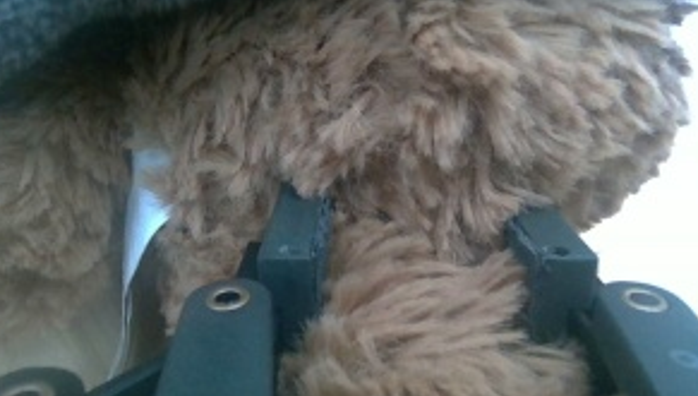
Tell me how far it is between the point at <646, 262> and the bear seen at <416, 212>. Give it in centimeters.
15.9 centimeters
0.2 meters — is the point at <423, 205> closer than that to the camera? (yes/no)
Yes
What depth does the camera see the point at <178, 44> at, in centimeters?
9.3 centimeters
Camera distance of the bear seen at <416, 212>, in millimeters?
87 millimeters
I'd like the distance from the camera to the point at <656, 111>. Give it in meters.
0.086 meters
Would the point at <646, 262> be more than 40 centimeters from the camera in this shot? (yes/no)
No
